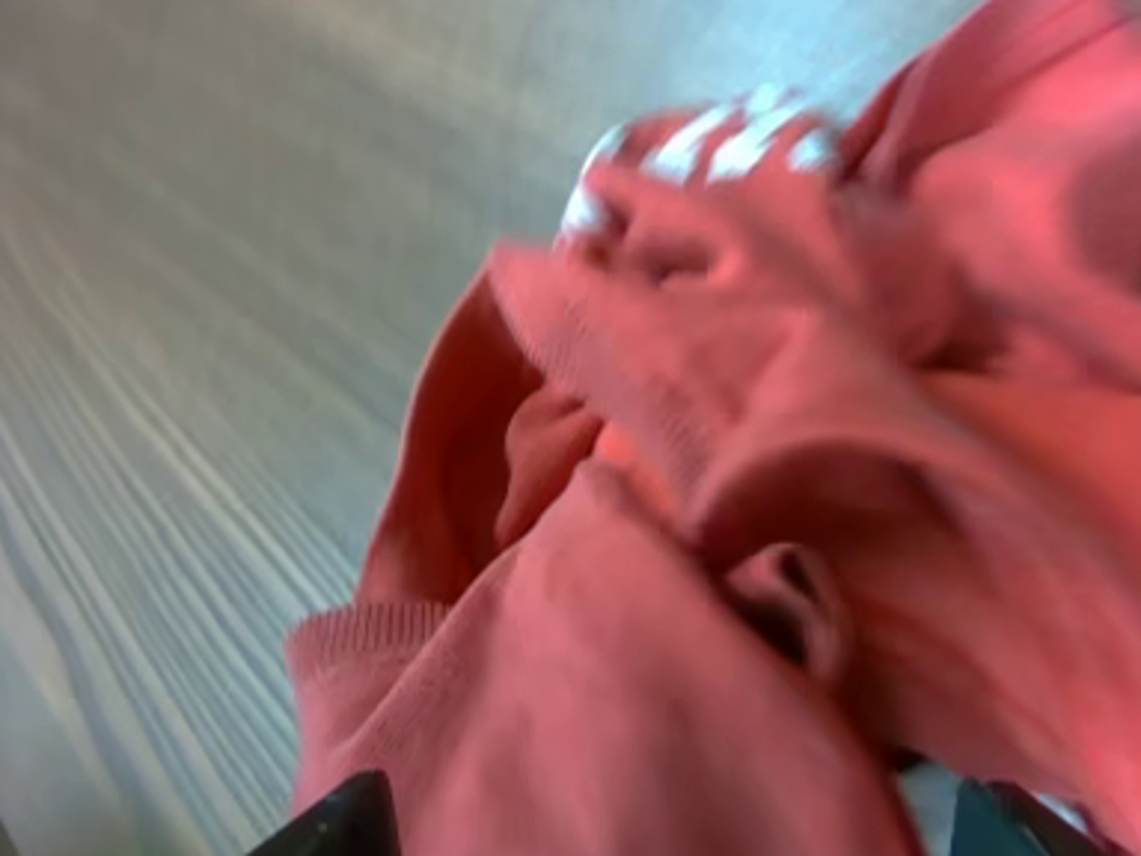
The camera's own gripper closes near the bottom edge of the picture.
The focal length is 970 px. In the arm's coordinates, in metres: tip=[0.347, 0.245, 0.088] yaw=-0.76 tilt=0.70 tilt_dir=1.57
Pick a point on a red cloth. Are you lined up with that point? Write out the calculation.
Red cloth: at (857, 497)
Spot straight below the gripper: (781, 779)
Error right in the image ≈ 0.004 m
Error up in the image ≈ 0.033 m
Image right, in the arm's axes = (cos(yaw), sin(yaw)) = (cos(-0.76), sin(-0.76)) = (0.725, -0.689)
Image up, in the arm's axes = (-sin(yaw), cos(yaw)) = (0.689, 0.725)
Move = error right × image right + error up × image up = 0.004 × (0.725, -0.689) + 0.033 × (0.689, 0.725) = (0.026, 0.021) m
New position = tip + move = (0.347, 0.245) + (0.026, 0.021) = (0.373, 0.266) m
Distance to move = √(0.026² + 0.021²) = 0.033 m
Lined up (within 0.02 m)? 0.033 ≥ 0.02, so no
